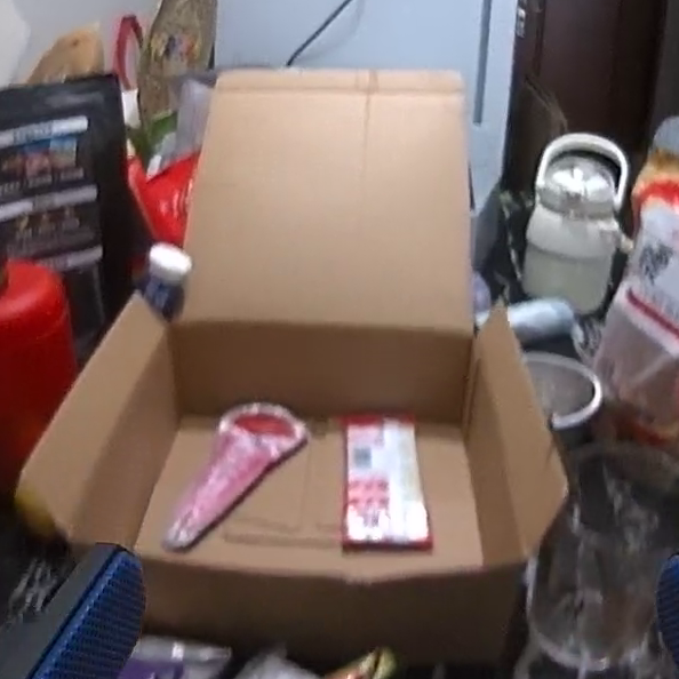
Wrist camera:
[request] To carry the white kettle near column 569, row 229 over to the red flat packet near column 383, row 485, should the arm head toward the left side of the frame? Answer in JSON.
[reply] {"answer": "yes"}
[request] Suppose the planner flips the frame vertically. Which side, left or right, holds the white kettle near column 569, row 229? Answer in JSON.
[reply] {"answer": "right"}
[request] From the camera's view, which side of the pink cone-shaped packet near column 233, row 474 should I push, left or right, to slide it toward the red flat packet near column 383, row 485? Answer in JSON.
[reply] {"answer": "left"}
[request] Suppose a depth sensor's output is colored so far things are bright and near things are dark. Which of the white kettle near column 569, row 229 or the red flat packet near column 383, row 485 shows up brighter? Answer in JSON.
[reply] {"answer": "the white kettle"}
